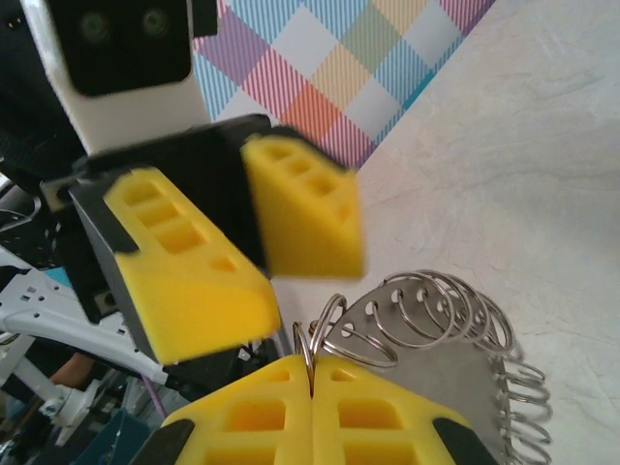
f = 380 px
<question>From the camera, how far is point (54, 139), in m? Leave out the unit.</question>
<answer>0.178</answer>
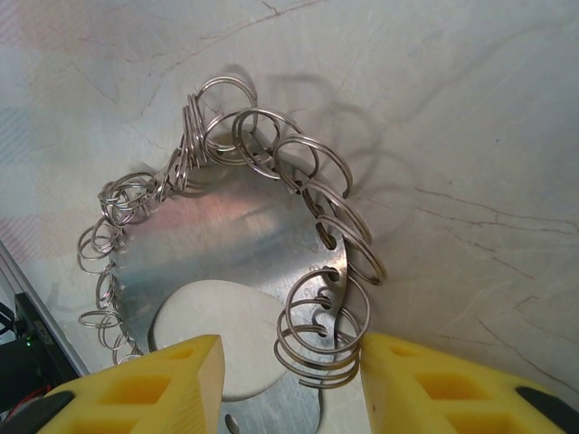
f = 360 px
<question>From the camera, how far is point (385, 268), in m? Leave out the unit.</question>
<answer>0.091</answer>
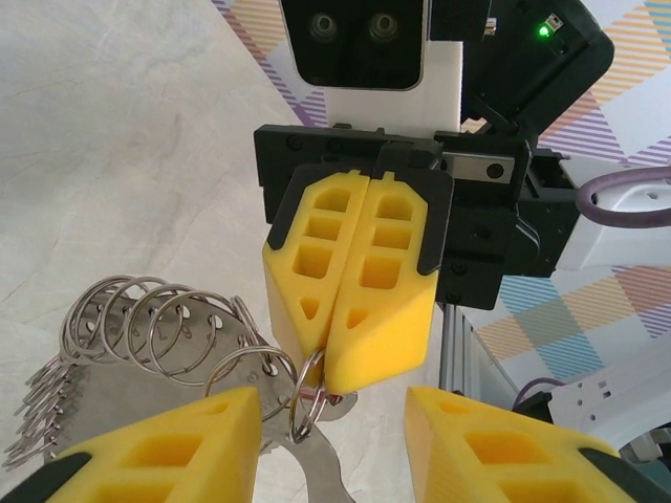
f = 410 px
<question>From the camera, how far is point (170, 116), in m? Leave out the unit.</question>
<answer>0.389</answer>
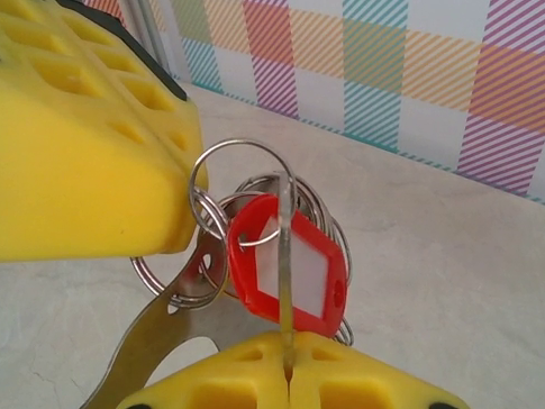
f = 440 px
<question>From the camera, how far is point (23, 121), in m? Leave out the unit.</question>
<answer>0.064</answer>
